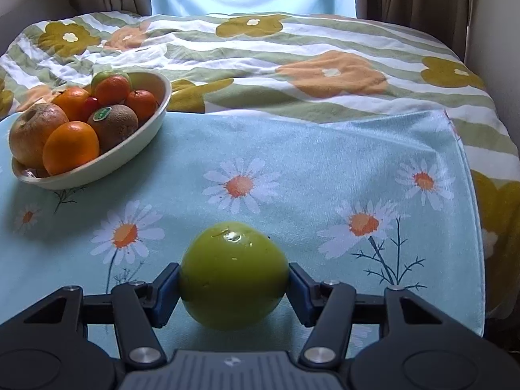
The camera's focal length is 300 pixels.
If the gripper traveled in a straight line from the camera to each object, which trip would be longer, the large russet apple at (35, 135) or the green apple at (233, 276)?
1. the large russet apple
2. the green apple
1
If this photo were rotated 90 degrees clockwise, would the large russet apple at (35, 135) be below or above the green apple at (233, 276)?
1. above
2. below
1
If the right half of the photo were blacked out, could you still see the part of the cream oval bowl at (151, 128)?
1. yes
2. no
1
For a narrow frame that holds only half the photo, left or right, which half should go in so the large russet apple at (35, 135) is excluded?
1. left
2. right
2
